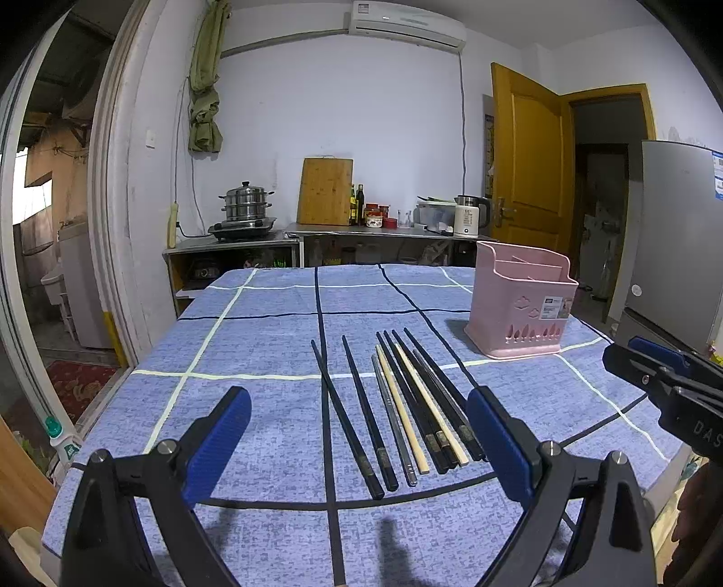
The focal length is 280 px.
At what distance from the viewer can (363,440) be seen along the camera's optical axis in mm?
214

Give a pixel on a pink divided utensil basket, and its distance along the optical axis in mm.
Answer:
(522, 303), 304 mm

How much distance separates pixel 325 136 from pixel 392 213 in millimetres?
679

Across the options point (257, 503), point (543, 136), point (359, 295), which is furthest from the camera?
point (543, 136)

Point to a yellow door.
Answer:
[528,158]

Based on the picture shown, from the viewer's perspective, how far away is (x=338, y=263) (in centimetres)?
169.0

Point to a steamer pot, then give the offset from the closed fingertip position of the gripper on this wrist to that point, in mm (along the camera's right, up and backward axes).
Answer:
(246,206), offset (-583, 583, -1178)

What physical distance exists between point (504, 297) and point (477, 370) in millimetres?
95

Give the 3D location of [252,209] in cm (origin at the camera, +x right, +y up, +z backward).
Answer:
(-55.5, 53.6, -133.5)

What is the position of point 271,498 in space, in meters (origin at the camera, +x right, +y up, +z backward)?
(-0.060, -0.130, -0.154)

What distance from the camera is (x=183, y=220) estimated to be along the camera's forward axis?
131.4 centimetres

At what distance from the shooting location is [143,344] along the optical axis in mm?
1064

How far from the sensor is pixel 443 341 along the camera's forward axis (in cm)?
36.9

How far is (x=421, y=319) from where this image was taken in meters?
0.429

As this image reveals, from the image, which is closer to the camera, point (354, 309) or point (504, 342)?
point (504, 342)

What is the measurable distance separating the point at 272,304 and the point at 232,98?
5.659ft

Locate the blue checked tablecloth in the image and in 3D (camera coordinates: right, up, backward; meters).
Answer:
[253, 343], at (-0.137, -0.044, -0.347)

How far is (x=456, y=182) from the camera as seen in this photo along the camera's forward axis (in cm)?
172.0

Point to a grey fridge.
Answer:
(678,235)

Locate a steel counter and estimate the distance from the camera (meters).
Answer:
(375, 230), 1.432 meters

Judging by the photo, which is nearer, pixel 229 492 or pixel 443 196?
pixel 229 492

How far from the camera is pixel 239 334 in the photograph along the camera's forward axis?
0.364 m

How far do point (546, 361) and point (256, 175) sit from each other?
1.776 metres
